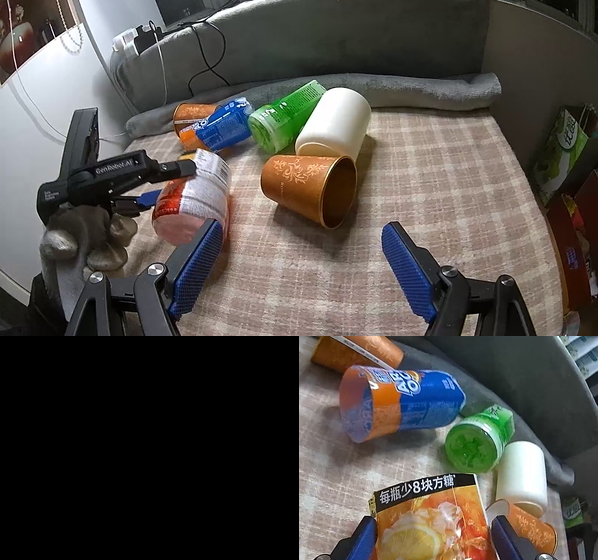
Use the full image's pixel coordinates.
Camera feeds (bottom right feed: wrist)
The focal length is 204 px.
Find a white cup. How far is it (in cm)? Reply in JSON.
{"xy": [521, 474], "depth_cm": 23.7}
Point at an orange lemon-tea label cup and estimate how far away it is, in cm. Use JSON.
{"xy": [439, 557], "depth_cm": 9.4}
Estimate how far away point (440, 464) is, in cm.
23.5
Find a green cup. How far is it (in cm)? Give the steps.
Pixel: (475, 441)
Endpoints: (454, 425), (503, 451)
Apparent size = sqrt((503 - 454)**2 + (451 - 425)**2) = 55 px
True size ~ 6.1 cm
Depth = focal length * true size / apparent size = 204 * 6.1 / 55 = 22.6 cm
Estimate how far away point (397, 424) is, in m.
0.163
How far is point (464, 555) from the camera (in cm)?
9.6
